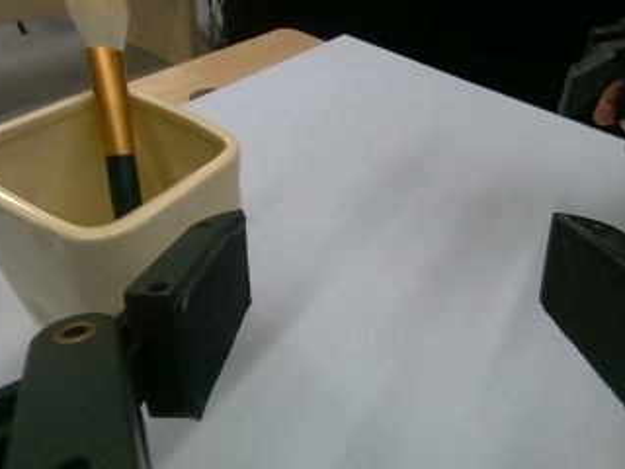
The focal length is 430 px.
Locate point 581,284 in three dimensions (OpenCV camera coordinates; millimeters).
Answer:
(57, 11, 84)

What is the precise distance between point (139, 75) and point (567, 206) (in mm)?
1939

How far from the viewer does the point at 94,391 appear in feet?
0.182

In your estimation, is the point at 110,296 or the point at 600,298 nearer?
the point at 600,298

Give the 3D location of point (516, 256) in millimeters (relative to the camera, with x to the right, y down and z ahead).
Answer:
(159, 17, 315)

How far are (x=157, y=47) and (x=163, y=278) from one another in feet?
7.319

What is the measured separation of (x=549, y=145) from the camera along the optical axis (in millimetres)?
441

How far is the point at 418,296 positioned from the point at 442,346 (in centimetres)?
3.9

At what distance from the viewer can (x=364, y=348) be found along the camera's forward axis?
249 mm

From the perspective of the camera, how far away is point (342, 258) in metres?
0.298

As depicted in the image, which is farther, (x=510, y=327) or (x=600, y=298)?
(x=510, y=327)

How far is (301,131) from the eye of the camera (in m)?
0.412

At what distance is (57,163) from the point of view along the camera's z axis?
0.667ft

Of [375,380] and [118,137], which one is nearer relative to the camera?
[118,137]

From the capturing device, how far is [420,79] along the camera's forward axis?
52.2cm

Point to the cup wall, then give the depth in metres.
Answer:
(45, 256), 0.158 metres

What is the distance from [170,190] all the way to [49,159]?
77mm

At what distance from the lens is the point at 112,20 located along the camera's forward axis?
191 millimetres
